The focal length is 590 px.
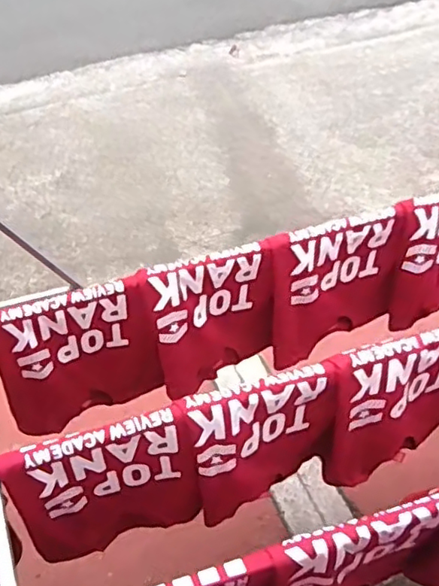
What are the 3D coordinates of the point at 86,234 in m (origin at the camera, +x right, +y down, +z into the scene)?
(-0.517, -0.224, 2.306)

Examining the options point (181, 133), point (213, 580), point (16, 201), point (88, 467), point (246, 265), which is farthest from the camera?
point (181, 133)

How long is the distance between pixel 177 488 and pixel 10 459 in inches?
12.48

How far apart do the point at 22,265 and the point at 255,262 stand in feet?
4.200

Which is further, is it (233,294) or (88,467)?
(233,294)

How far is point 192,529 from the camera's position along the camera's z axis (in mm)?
1463

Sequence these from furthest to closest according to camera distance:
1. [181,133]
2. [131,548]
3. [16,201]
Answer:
[181,133] > [16,201] > [131,548]

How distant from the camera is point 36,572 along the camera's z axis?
1314mm

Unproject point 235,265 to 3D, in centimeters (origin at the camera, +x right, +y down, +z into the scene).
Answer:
(2.8, -5.0, 118.3)

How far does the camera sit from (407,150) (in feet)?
8.626

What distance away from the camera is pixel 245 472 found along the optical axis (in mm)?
1058

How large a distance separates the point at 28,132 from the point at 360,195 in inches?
58.67

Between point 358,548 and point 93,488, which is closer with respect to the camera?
point 358,548

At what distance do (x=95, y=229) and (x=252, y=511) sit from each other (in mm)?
1292

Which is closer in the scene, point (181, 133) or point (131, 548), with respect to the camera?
point (131, 548)

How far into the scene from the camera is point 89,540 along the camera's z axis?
1022 millimetres

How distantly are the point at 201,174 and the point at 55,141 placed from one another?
710 millimetres

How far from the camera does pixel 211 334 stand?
1.263m

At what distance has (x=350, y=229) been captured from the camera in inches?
49.25

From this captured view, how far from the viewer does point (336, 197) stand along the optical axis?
2.441 m

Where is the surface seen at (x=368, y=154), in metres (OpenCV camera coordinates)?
(0.597, -0.552, 2.608)

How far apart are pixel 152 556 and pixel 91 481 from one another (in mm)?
623

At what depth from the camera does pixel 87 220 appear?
2.358 m
